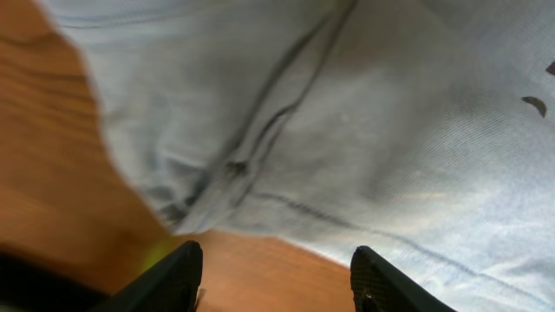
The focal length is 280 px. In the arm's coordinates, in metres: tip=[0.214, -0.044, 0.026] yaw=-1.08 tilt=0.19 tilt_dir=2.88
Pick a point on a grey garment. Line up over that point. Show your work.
Grey garment: pixel (321, 125)
Going straight down, the gripper lands at: (286, 193)
Error right in the picture: about 0.012 m
Error up in the picture: about 0.032 m
Picture right, in the arm's axes = (cos(yaw), sin(yaw)) = (cos(-1.08), sin(-1.08)) = (0.471, -0.882)
Picture up, in the arm's axes = (-sin(yaw), cos(yaw)) = (0.882, 0.471)
Move = error right * picture right + error up * picture up = 0.012 * (0.471, -0.882) + 0.032 * (0.882, 0.471) = (0.034, 0.004) m
Target = tip + move = (0.214, -0.044) + (0.034, 0.004) = (0.248, -0.040) m
Length of the move = sqrt(0.034^2 + 0.004^2) = 0.034 m
Lined up to begin with (within 0.02 m)? 0.034 >= 0.02, so no
